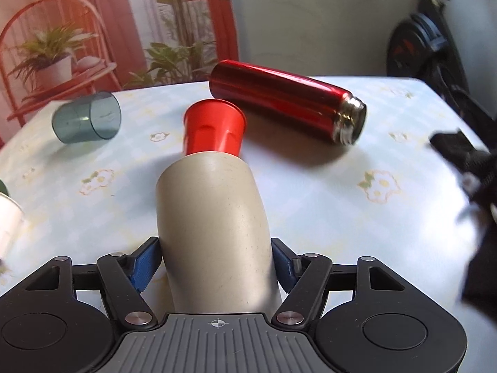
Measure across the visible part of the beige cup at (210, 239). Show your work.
Physical size ≈ 5.4 cm
Opposite edges: (161, 248), (268, 229)
Apparent size = √((268 − 161)² + (248 − 229)²) = 109 px
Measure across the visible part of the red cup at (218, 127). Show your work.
Physical size ≈ 6.0 cm
Opposite edges: (184, 126), (245, 128)
Apparent size = √((245 − 184)² + (128 − 126)²) = 61 px
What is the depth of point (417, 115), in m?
0.281
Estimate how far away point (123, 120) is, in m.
0.373
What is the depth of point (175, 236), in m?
0.118
